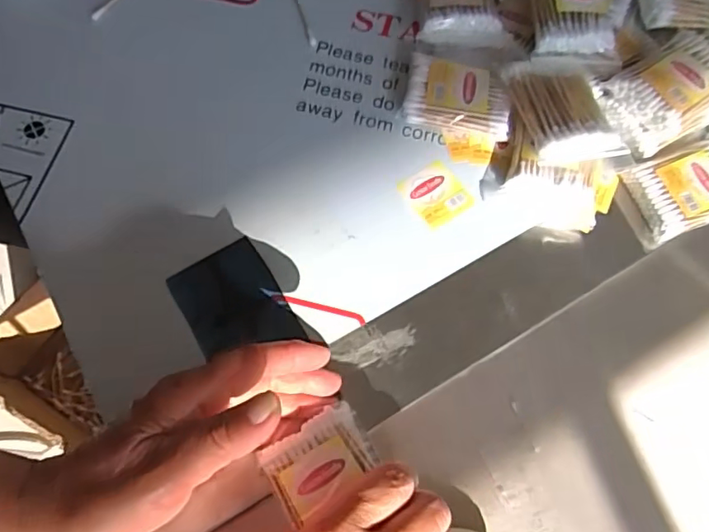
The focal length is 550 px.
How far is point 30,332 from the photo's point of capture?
2.283 ft

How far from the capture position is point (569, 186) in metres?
0.364

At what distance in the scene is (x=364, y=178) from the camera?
0.381m

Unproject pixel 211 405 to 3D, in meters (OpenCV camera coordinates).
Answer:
(-0.064, 0.062, 0.245)

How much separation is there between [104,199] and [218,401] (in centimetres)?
18.8

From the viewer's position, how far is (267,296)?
1.138 ft

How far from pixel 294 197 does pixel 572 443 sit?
1.944 feet

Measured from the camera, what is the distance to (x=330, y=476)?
0.290m

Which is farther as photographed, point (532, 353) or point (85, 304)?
point (532, 353)

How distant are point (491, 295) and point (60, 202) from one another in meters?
0.289

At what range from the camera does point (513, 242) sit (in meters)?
0.368

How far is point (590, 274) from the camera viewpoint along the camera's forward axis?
36.3 cm

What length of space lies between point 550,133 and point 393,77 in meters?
0.127

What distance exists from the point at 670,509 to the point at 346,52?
29.59 inches

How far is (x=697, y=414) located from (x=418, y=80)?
2.316 ft

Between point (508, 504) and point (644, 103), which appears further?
point (508, 504)

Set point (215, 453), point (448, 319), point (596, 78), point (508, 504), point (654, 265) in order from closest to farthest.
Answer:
point (215, 453) → point (448, 319) → point (596, 78) → point (508, 504) → point (654, 265)

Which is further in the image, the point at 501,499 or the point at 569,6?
the point at 501,499

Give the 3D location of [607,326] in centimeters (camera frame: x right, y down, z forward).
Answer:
(36.2, 8.7, 78.3)

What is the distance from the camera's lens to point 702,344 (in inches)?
32.55

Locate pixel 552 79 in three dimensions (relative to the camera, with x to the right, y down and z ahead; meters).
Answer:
(0.137, -0.128, 0.377)

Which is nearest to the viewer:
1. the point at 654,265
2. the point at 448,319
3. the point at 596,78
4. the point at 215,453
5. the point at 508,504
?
the point at 215,453

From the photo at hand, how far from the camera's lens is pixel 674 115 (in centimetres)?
36.5
